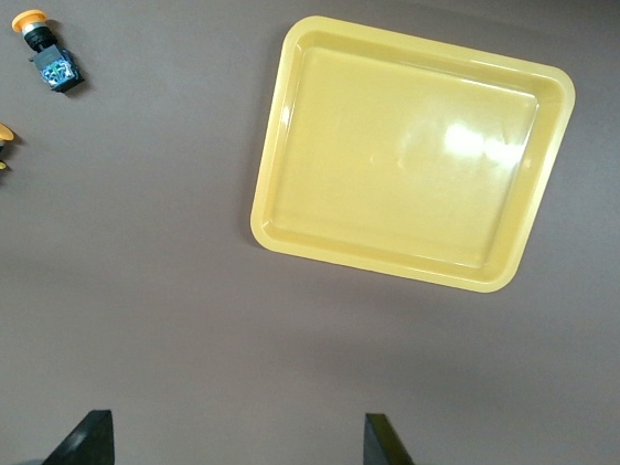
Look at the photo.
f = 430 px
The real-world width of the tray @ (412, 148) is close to 13.3 in.
